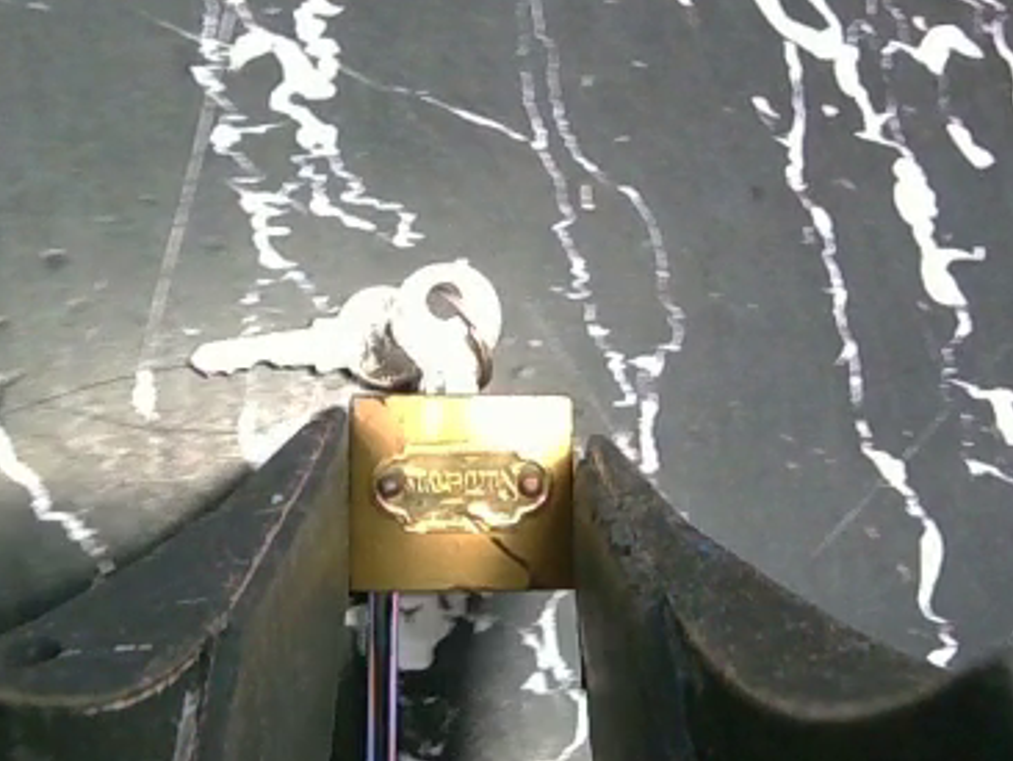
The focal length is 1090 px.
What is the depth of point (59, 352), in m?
0.142
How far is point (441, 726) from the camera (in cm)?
15.0
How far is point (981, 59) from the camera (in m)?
0.216
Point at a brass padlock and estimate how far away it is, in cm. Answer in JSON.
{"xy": [458, 477], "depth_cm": 14.0}
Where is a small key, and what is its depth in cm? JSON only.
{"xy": [347, 341], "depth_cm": 15.6}
